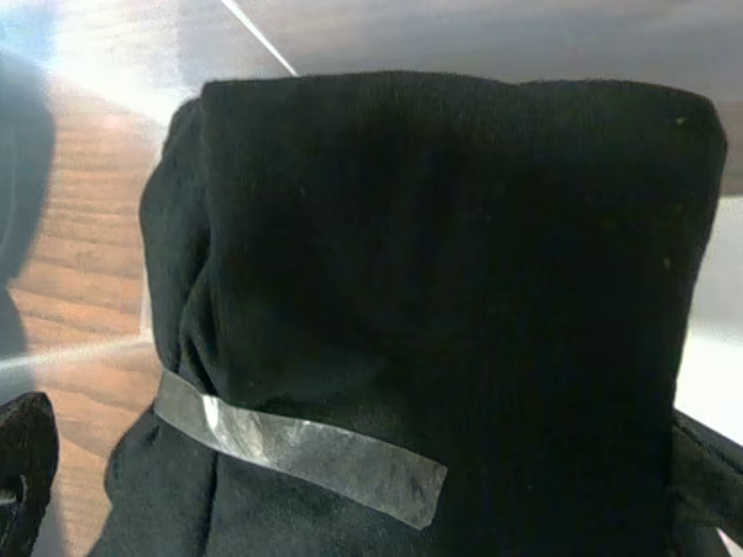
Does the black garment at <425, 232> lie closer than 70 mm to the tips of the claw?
yes
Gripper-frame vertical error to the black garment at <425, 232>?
up by 28 mm
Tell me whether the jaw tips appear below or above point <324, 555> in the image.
above
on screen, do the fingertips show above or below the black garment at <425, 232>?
below
